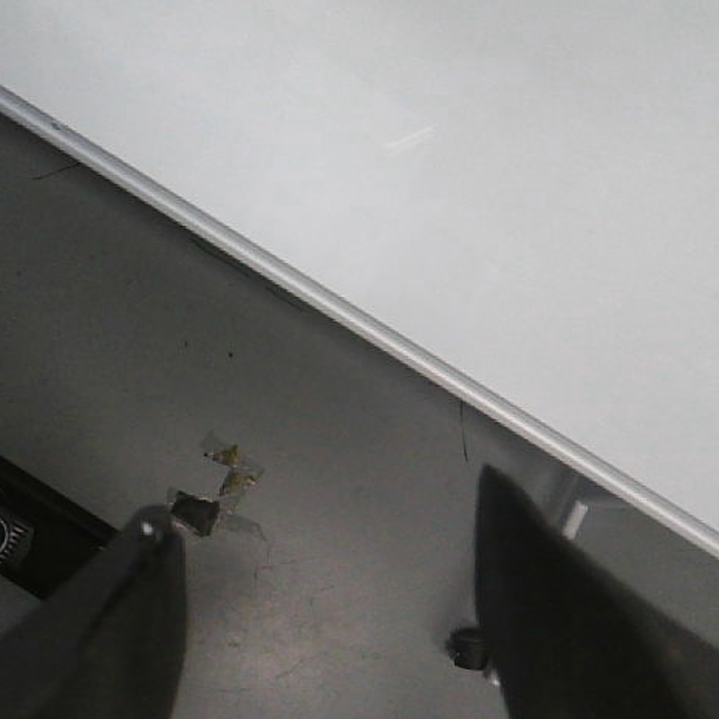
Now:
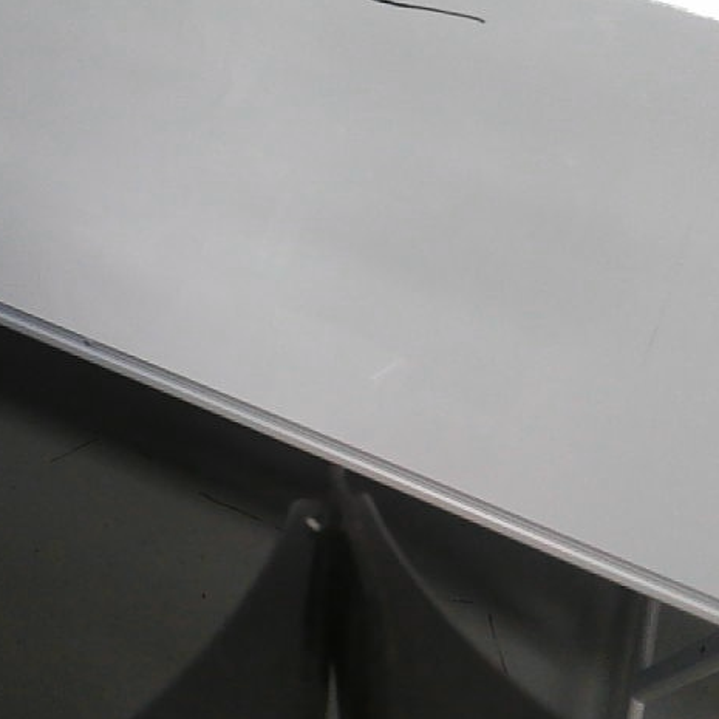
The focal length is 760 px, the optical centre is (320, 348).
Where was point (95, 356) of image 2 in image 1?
[65, 143]
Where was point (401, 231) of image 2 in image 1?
[467, 74]
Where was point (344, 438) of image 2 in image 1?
[347, 295]
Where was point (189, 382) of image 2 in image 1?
[176, 197]
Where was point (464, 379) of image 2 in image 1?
[501, 266]
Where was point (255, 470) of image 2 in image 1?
hidden
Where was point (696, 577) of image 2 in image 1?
[693, 504]
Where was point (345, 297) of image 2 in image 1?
[378, 142]
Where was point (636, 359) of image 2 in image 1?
[714, 290]
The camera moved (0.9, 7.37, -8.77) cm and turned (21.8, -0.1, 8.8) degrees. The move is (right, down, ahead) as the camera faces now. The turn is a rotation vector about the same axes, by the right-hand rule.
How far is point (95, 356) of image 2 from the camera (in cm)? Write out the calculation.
Same point in image 1: (65, 143)
Lens distortion: small
With the camera's turn undone = (65, 143) rotated by (-21.8, 0.1, -8.8) degrees = (66, 477)
Disparity in y = 477 - 356 = 121 px
Pixels from centre = 477 - 348 = 129 px
Depth = (focal length * move down - pixels from centre * move ahead) / disparity = (760 * 7.37 - 129 * (-8.77)) / 121 = (5601.2 - (-1131.33)) / 121 = 6732.53 / 121 = 55.6 cm
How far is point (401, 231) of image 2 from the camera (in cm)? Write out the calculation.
Same point in image 1: (467, 74)
Lens distortion: small
With the camera's turn undone = (467, 74) rotated by (-21.8, 0.1, -8.8) degrees = (440, 355)
Disparity in y = 355 - 231 = 124 px
Pixels from centre = 355 - 348 = 7 px
Depth = (focal length * move down - pixels from centre * move ahead) / disparity = (760 * 7.37 - 7 * (-8.77)) / 124 = (5601.2 - (-61.39)) / 124 = 5662.59 / 124 = 45.7 cm
